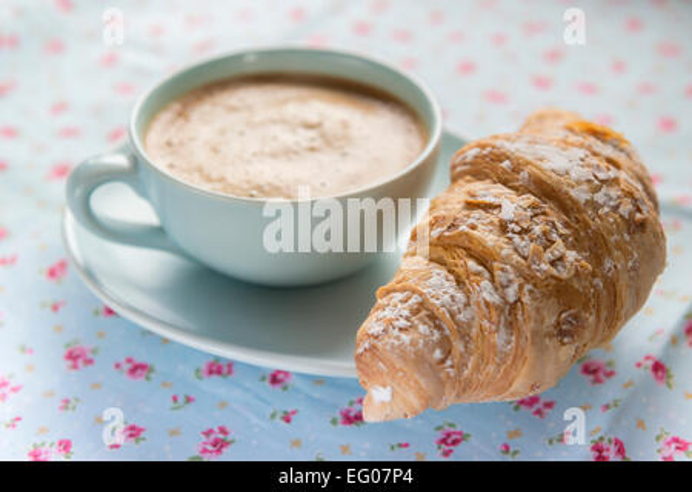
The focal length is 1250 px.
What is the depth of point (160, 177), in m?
0.41
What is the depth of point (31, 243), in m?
0.47
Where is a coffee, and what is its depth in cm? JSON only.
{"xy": [283, 136], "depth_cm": 43.2}
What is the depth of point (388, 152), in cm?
43.3
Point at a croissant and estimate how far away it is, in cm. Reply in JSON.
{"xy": [512, 269], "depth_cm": 35.9}
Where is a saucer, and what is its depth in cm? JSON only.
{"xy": [226, 299], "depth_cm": 42.0}
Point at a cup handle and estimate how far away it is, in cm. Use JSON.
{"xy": [113, 226], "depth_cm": 42.8}
